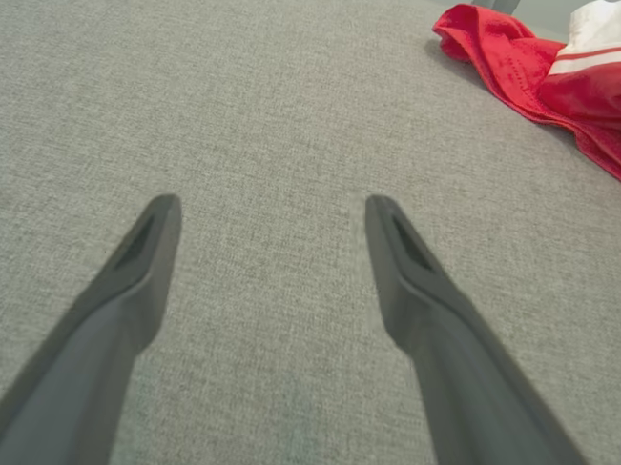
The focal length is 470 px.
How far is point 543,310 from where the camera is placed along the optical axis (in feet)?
0.614

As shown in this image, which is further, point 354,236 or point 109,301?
point 354,236

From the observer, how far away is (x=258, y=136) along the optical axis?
8.32 inches

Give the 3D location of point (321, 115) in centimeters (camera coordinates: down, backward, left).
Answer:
(-5.9, -23.1, -0.6)

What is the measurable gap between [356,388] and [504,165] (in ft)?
0.456

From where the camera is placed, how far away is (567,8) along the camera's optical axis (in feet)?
2.255

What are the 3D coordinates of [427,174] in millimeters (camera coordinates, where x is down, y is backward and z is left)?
(-27, -219, -53)

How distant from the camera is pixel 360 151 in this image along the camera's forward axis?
0.219 m

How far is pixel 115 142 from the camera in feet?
0.628

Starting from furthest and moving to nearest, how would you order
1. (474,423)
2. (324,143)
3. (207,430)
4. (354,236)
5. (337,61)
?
(337,61)
(324,143)
(354,236)
(207,430)
(474,423)

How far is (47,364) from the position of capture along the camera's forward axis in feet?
0.207

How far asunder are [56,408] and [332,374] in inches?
4.20

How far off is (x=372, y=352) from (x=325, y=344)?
0.016 meters

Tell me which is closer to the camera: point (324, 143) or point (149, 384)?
point (149, 384)

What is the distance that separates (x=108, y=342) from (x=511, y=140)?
0.233 m

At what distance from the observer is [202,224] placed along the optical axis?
0.177 m

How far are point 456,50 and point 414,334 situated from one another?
10.13 inches

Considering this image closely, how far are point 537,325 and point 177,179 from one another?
0.148 m

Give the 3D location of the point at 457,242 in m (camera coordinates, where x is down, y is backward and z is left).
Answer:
(0.004, -0.198, -0.059)

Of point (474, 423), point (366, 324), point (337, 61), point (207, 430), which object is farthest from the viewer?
point (337, 61)

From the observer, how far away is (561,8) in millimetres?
689

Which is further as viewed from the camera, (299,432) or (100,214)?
(100,214)

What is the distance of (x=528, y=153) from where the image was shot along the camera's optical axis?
245mm
